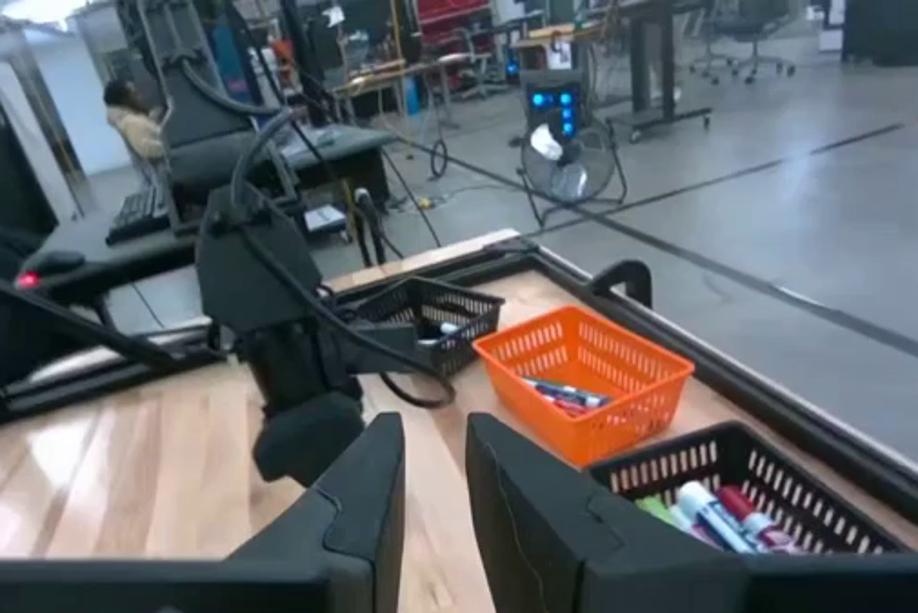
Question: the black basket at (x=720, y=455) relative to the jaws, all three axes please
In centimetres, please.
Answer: 21.2 cm right, then 15.3 cm down, then 23.1 cm forward.

